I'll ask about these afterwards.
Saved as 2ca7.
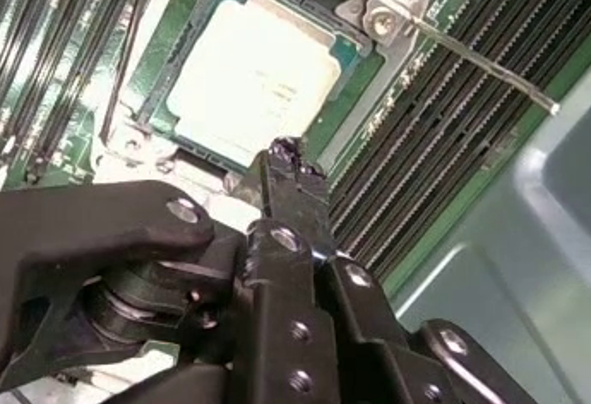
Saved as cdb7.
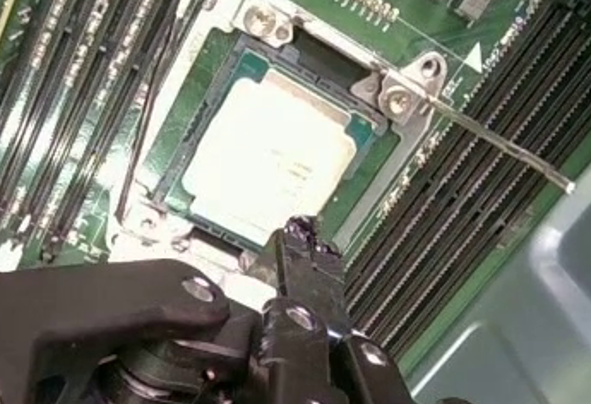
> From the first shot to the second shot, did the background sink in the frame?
Yes.
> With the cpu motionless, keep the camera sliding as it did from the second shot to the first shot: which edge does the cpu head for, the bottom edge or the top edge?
The top edge.
